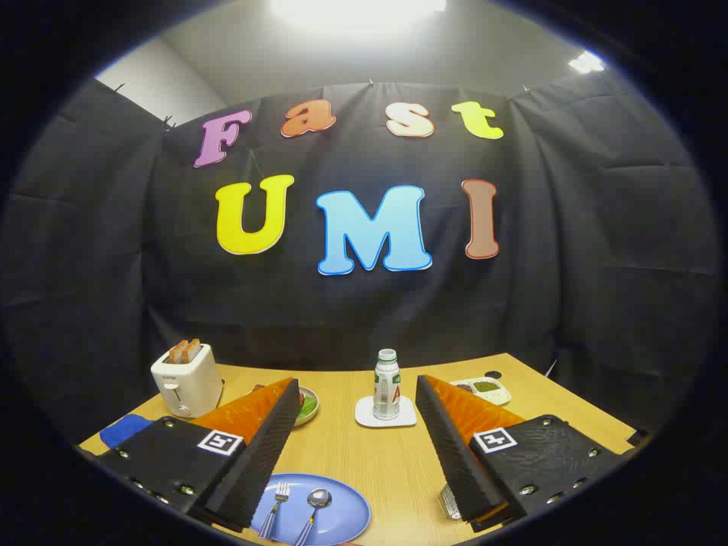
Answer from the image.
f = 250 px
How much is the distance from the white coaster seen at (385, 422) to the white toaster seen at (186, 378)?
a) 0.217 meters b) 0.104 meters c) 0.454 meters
c
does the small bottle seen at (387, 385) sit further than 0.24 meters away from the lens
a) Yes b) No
a
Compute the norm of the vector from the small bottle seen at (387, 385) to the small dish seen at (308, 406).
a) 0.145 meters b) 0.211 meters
b
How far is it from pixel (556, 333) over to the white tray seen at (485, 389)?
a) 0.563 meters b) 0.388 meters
a
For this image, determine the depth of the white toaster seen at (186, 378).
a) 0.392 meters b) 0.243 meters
a
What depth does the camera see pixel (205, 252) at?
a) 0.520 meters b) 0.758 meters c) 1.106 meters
b
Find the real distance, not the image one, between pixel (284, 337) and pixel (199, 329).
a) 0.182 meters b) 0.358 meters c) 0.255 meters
b
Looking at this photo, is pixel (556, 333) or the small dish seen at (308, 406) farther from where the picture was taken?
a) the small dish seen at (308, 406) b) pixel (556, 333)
b
